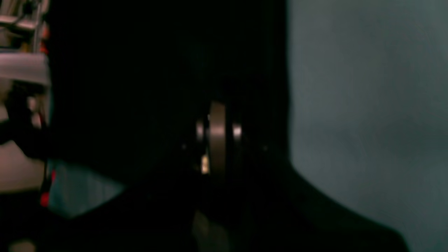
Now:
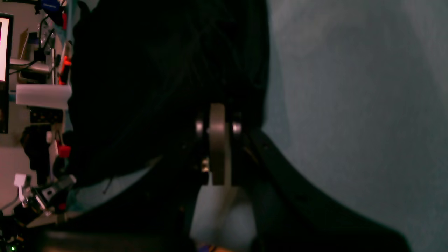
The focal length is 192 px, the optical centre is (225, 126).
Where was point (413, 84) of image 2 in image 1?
out of view
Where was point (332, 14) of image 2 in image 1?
out of view
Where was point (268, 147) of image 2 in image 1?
on the gripper
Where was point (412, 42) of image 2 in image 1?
out of view
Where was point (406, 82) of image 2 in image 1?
out of view
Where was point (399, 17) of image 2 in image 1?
out of view
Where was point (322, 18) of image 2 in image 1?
out of view
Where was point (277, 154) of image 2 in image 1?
on the gripper
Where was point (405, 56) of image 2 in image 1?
out of view
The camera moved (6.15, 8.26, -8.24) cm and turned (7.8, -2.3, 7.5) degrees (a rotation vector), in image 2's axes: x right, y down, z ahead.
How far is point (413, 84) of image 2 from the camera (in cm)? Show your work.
Same point in image 1: out of view, so can't triangulate
Depth ≈ 8.8 cm
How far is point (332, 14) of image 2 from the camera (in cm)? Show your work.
Same point in image 1: out of view, so can't triangulate
Depth ≈ 11.0 cm
